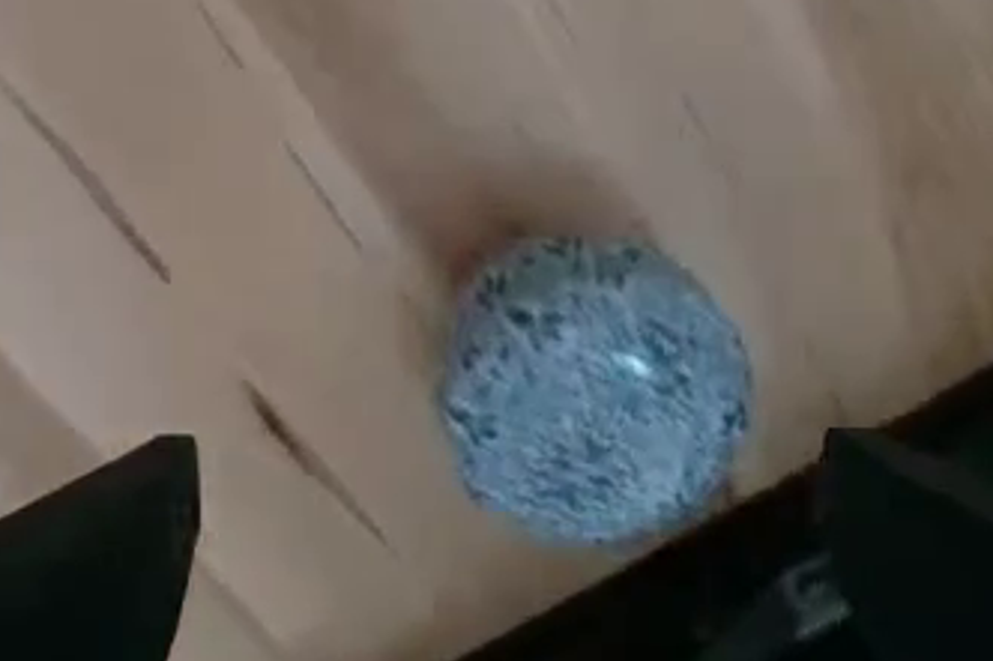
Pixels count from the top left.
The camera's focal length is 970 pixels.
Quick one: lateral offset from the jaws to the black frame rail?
Right: 61 mm

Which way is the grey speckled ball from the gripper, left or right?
Right

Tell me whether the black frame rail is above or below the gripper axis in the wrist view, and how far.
Down: 100 mm

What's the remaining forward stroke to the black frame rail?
96 mm

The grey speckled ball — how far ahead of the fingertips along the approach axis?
72 mm

